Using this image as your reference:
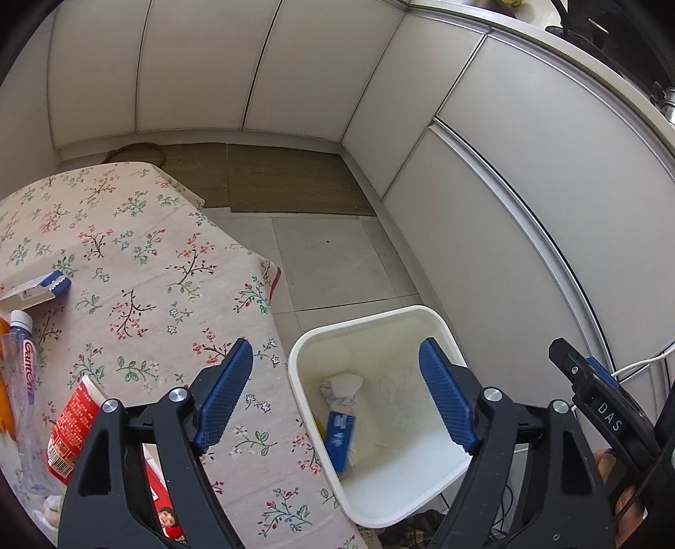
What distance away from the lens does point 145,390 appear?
0.536ft

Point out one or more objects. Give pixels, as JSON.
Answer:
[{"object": "red carton", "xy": [70, 427]}]

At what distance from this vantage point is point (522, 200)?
1.297ft

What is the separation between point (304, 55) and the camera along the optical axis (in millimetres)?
609

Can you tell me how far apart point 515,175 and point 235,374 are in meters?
0.552

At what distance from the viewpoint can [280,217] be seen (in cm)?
71.9

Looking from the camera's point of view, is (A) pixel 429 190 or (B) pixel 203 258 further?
(A) pixel 429 190

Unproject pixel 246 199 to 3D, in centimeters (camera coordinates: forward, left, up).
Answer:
(70.8, 26.5, 22.3)

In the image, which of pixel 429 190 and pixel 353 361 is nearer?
pixel 353 361

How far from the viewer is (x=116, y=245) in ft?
0.715

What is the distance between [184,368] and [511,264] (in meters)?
0.547

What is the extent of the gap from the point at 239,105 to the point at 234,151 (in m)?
0.179

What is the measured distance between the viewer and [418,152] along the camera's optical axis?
0.623 m

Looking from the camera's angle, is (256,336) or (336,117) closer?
(256,336)

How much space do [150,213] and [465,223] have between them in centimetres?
58.9

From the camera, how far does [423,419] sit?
365 mm

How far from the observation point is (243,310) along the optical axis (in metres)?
0.247

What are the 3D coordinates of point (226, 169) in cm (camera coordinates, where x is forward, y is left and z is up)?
(75.6, 36.6, 35.5)
